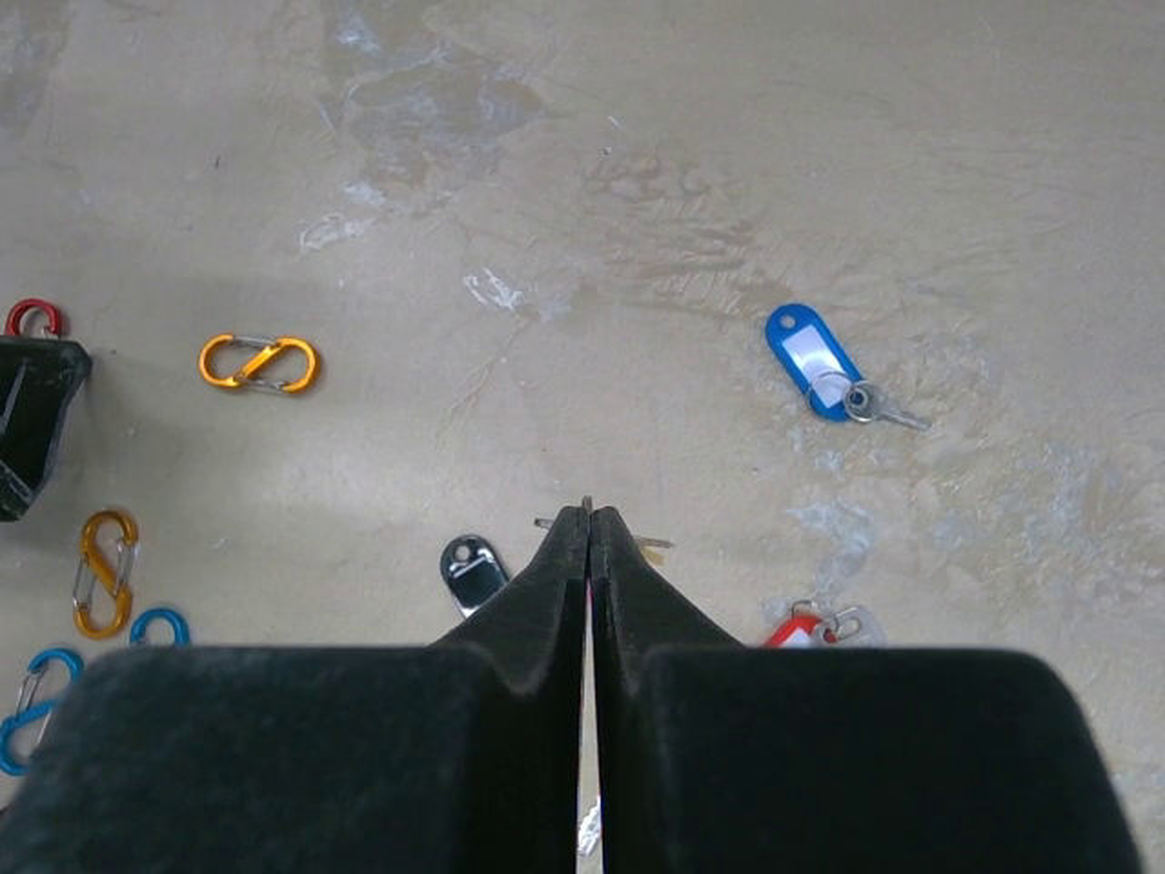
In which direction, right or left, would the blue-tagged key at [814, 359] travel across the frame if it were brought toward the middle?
left
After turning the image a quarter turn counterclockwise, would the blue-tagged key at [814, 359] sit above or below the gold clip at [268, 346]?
above
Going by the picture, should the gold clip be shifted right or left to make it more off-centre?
left
